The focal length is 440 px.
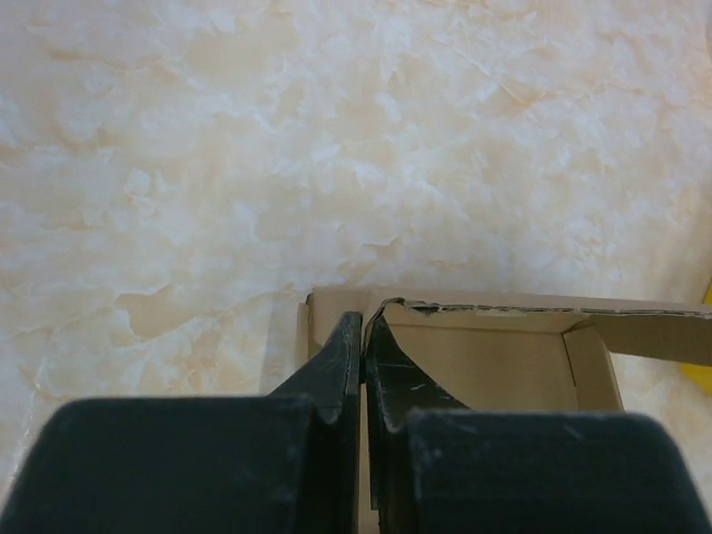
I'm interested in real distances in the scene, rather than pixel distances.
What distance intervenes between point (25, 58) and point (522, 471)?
0.342 meters

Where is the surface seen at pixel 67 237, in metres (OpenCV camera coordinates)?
(-0.168, -0.017, 0.245)

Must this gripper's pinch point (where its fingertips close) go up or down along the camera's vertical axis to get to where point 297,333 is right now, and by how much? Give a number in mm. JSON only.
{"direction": "down", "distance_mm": 21}

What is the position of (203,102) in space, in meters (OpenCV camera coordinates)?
(-0.104, -0.108, 0.282)

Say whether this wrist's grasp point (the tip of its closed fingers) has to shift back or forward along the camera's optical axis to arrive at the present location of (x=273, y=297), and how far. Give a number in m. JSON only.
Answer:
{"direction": "forward", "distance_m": 0.120}

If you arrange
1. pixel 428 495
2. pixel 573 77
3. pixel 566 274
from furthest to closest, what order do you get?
pixel 573 77 → pixel 566 274 → pixel 428 495

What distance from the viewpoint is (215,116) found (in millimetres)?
283

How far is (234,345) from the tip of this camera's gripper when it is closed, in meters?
0.135

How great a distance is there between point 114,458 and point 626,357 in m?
0.377

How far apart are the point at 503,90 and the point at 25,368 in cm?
37.5

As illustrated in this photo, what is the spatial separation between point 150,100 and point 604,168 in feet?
1.155

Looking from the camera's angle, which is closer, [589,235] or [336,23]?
[336,23]

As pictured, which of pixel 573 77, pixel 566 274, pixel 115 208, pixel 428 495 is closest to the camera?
pixel 428 495

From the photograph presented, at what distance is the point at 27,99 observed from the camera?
25.4 centimetres

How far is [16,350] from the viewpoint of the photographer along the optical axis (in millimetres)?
227

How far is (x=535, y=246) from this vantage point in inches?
12.97

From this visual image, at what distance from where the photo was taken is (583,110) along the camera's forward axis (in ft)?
1.219

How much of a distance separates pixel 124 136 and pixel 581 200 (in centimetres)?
33.6

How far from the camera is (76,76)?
264 mm

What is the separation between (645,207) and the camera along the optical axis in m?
0.368

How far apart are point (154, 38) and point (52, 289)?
17.2cm

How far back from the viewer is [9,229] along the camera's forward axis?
0.238 meters

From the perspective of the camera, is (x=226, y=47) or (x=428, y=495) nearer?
(x=428, y=495)

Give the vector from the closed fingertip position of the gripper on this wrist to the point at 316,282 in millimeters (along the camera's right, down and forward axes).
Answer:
(-30, -10, 129)

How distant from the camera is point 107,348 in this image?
23.9 centimetres

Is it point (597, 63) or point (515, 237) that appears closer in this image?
point (515, 237)

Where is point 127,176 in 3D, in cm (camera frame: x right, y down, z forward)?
(-14.1, -5.5, 26.0)
